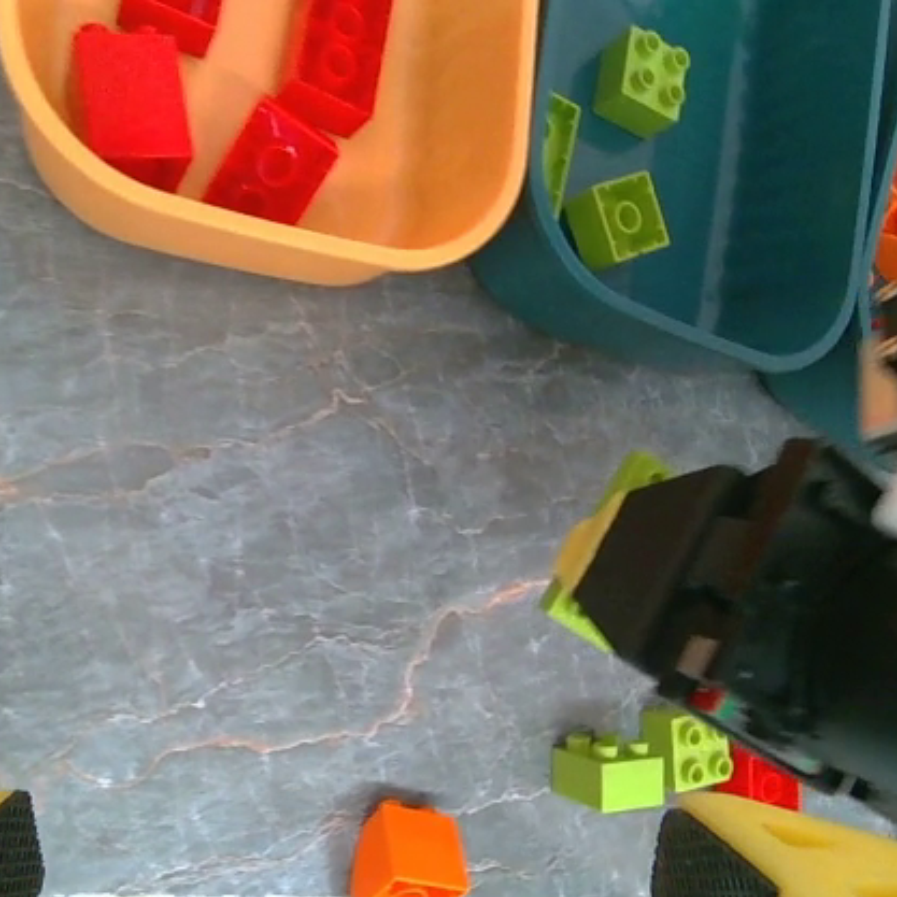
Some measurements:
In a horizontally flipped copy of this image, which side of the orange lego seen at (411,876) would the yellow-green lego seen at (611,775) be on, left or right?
left
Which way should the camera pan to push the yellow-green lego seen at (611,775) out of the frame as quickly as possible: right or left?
left
